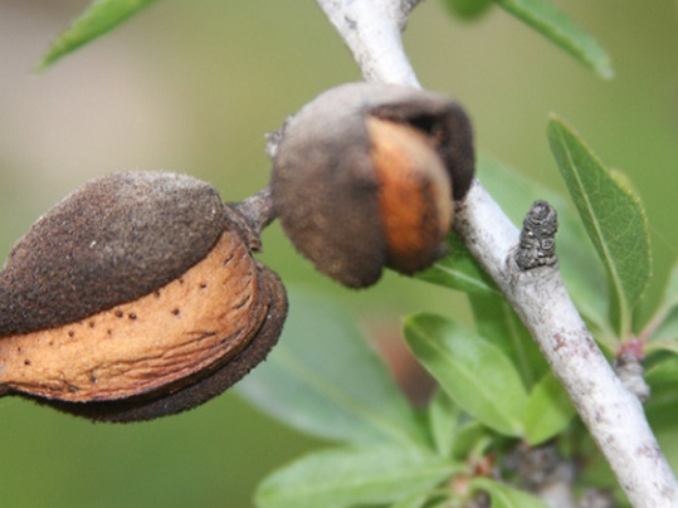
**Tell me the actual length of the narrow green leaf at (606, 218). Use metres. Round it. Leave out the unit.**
0.03

